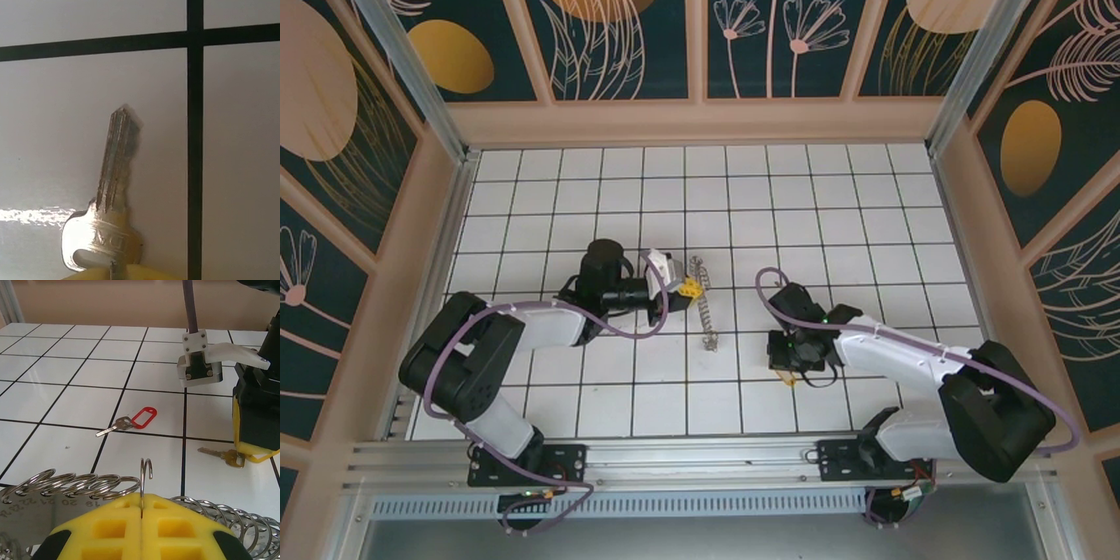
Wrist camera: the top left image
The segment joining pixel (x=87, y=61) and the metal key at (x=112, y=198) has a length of 3.9 cm.
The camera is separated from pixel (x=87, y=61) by 8.9 cm.
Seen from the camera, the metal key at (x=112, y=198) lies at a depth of 9.6 cm.
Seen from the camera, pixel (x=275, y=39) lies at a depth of 8.3 cm.
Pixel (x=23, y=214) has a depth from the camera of 10.1 cm.
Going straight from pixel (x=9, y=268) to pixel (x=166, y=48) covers 8.6 cm.
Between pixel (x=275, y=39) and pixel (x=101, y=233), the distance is 7.0 cm.
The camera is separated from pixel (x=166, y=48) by 8.6 cm.
